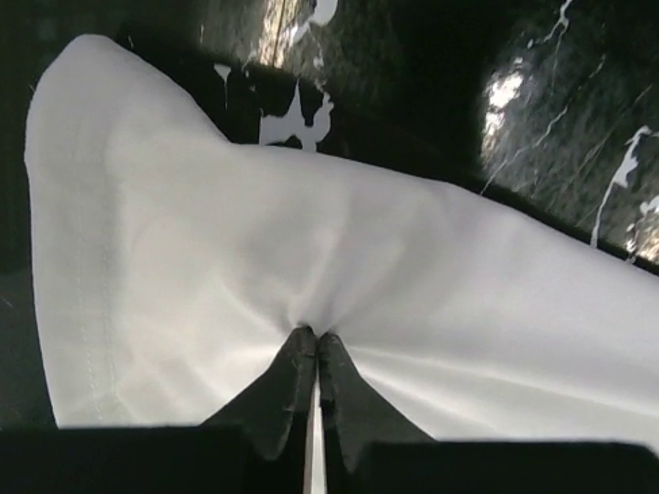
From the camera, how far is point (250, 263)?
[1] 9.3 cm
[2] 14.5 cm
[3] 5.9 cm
2

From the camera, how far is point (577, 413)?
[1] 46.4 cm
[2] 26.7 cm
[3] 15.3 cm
3

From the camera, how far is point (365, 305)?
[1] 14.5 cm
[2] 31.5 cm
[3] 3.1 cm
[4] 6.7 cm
1

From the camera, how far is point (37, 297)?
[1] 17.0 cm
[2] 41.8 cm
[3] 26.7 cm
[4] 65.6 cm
1

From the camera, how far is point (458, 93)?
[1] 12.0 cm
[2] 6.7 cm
1

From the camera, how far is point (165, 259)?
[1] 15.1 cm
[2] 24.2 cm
1

